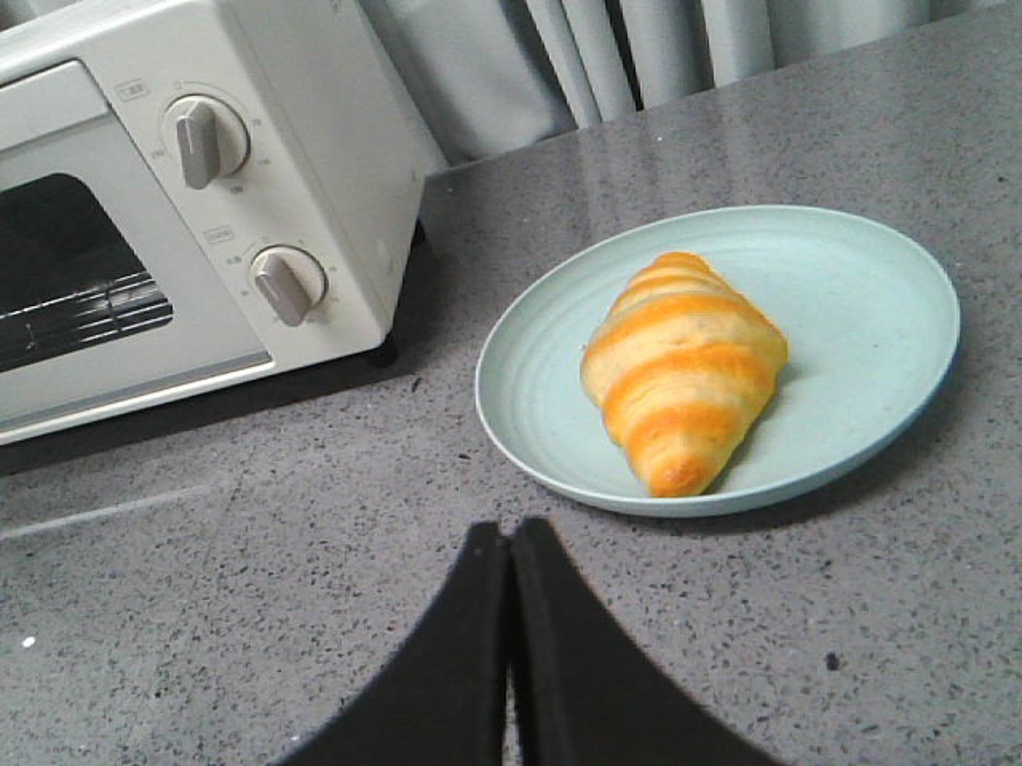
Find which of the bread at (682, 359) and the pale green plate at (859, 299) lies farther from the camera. The pale green plate is more distant.
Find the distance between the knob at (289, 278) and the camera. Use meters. Close to 0.383 m.
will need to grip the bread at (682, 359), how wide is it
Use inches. About 2.9 in.
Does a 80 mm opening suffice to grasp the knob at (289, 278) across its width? Yes.
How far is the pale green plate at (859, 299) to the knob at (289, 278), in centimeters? About 26.7 cm apart.
